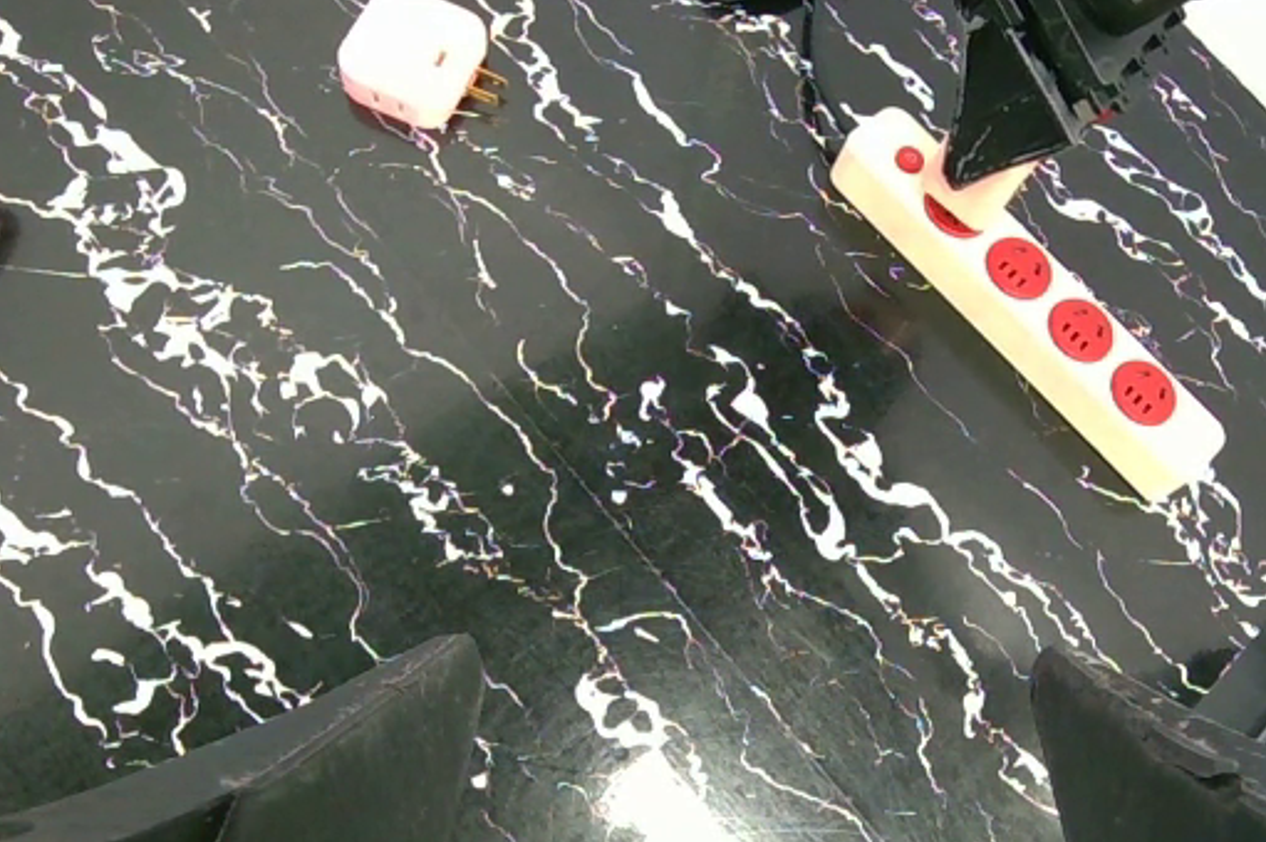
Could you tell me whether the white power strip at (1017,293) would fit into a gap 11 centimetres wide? yes
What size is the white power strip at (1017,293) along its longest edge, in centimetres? approx. 24.9 centimetres
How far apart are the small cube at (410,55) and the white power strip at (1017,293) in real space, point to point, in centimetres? approx. 31.8 centimetres
